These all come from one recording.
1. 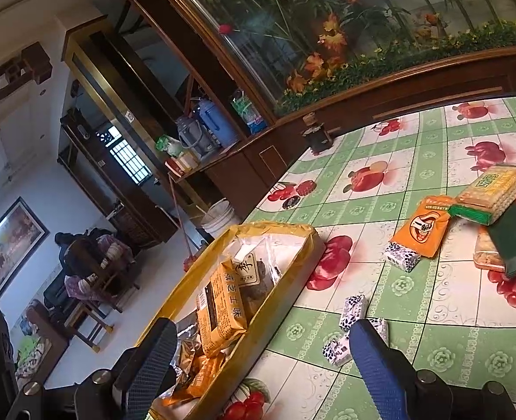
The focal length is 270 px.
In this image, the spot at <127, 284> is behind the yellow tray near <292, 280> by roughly 9.4 feet.
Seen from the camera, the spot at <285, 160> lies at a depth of 5.3 feet.
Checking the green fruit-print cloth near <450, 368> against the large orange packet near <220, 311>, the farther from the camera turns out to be the large orange packet.
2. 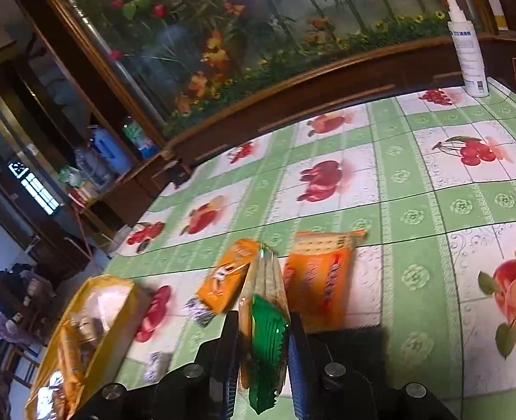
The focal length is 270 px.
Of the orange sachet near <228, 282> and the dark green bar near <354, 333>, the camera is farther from the orange sachet.
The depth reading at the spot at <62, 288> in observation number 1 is 11.8 feet.
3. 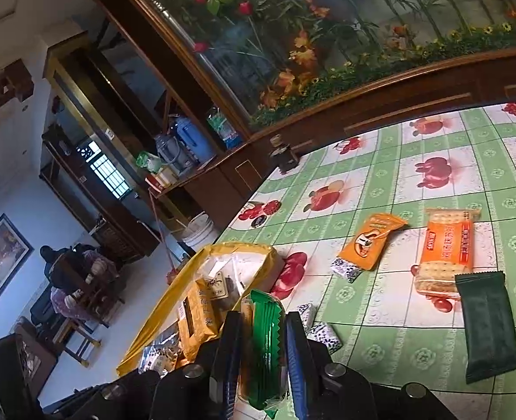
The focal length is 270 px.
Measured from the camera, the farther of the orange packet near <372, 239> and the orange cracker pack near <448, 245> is the orange packet.
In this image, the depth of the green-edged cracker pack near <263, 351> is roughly 0.3 feet.
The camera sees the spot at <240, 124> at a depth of 5.2 feet.
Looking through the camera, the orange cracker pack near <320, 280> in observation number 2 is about 0.7 feet away.
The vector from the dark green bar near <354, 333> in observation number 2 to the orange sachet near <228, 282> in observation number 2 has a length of 0.4 feet.
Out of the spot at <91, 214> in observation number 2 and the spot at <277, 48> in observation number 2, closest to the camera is the spot at <277, 48> in observation number 2.
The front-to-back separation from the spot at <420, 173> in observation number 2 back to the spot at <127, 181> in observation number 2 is 4.1 feet.
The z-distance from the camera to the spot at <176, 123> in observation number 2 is 4.7 feet.
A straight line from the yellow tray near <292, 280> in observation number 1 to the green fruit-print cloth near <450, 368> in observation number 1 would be 0.6 feet long.
